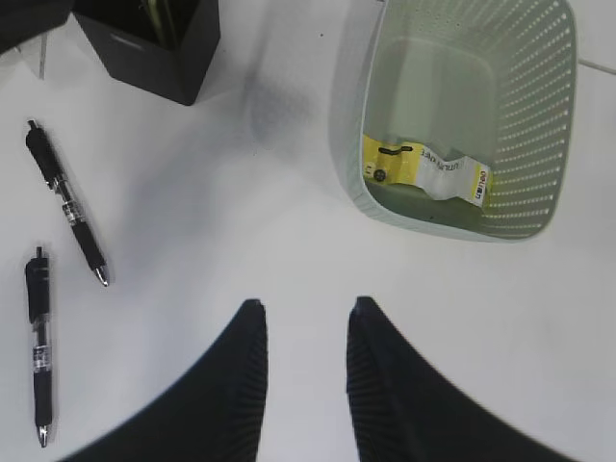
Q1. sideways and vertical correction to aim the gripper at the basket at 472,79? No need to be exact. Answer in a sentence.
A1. In the plane normal to the approach direction, the tool must move to align with the basket at 472,79 by 16 cm right and 0 cm up.

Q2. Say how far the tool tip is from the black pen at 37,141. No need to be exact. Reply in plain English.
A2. Straight-line range from the fingertips to the black pen at 37,141: 35 cm.

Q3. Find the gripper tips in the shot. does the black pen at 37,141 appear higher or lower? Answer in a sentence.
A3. In the shot, the black pen at 37,141 appears higher than the gripper tips.

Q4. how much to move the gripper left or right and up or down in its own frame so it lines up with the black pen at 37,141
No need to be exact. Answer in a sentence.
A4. The alignment correction needed for the black pen at 37,141 in the tool frame is 21 cm left and 3 cm down.

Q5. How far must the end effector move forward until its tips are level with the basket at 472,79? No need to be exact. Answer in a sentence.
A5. The forward offset of the basket at 472,79 from the gripper's fingertips along the tool axis is 36 cm.

